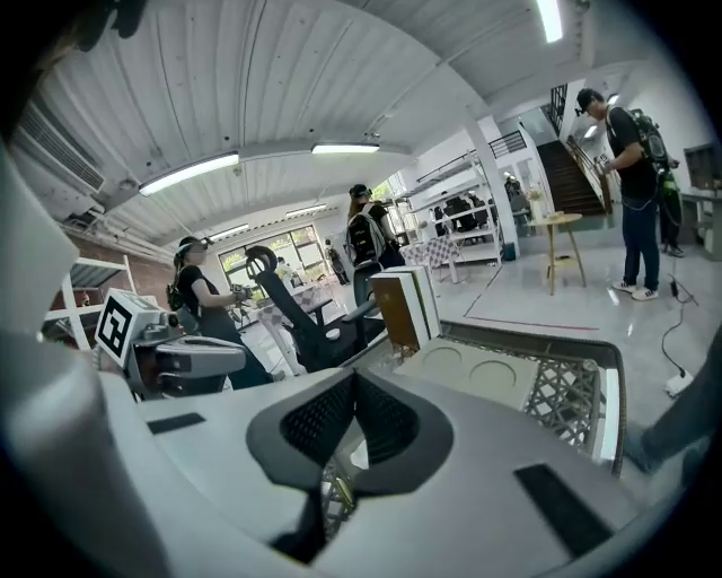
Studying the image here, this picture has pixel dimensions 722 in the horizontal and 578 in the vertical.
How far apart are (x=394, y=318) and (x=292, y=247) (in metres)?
4.635

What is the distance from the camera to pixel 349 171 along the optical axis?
3.461 metres

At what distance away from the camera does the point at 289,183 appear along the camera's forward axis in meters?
3.131

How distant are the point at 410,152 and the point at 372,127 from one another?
1.367 meters

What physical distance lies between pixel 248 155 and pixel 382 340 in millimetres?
2722

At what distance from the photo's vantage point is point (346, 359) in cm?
90.7

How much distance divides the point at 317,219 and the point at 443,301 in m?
4.071

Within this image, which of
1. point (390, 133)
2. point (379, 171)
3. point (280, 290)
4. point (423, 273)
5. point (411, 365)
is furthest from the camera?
point (379, 171)

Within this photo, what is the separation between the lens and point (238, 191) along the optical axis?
2.593 m

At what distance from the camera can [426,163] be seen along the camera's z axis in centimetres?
365.0

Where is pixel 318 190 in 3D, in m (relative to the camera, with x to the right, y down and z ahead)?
(-1.057, -2.449, 3.965)

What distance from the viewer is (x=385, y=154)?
3085 mm

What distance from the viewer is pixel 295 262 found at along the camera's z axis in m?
4.557

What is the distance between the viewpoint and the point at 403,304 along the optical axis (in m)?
0.409

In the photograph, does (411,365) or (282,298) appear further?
(282,298)

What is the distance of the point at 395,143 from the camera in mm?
2845

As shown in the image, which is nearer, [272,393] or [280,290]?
[272,393]

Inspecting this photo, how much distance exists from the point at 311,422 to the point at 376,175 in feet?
16.498

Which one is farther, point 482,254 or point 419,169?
point 419,169

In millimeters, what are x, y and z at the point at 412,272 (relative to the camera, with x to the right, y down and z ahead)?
(128, -33, 407)

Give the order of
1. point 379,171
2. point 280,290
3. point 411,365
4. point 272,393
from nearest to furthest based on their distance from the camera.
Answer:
point 272,393
point 411,365
point 280,290
point 379,171

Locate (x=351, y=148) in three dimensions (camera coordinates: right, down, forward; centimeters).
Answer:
(-12.9, -207.3, 216.0)

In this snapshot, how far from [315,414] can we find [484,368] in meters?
0.316
